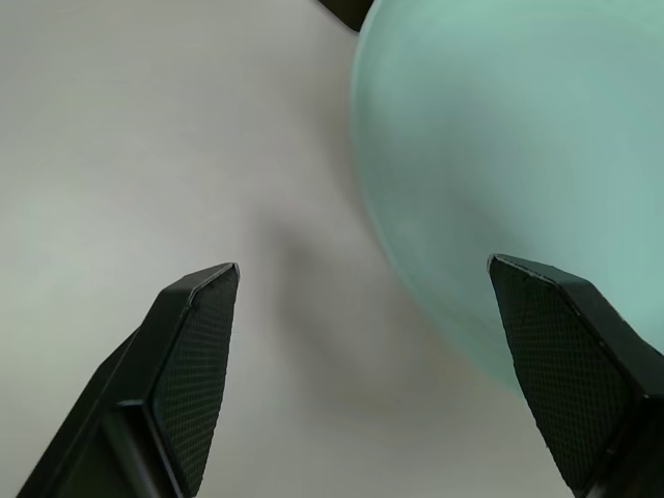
pixel 328,370 camera range: 14.6 cm
pixel 230,295 camera range: 9.7 cm
pixel 202,226 camera range: 15.2 cm
